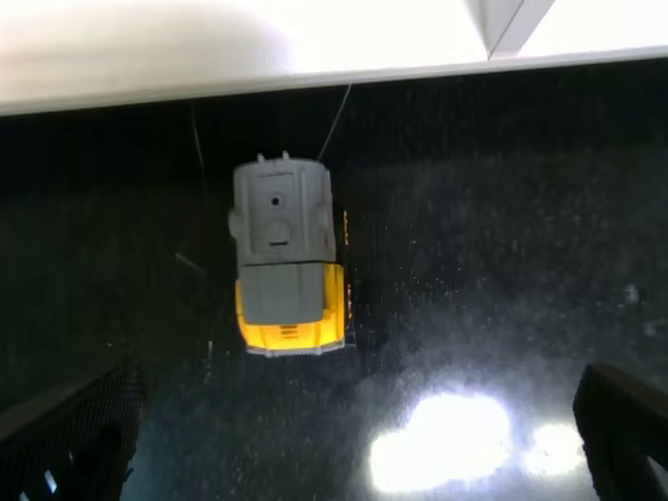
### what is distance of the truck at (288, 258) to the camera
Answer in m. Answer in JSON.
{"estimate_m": 0.212}

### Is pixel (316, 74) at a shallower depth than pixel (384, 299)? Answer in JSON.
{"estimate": true}

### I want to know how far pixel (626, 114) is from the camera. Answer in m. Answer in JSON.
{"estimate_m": 0.284}

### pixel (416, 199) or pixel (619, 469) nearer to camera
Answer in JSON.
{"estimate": "pixel (619, 469)"}

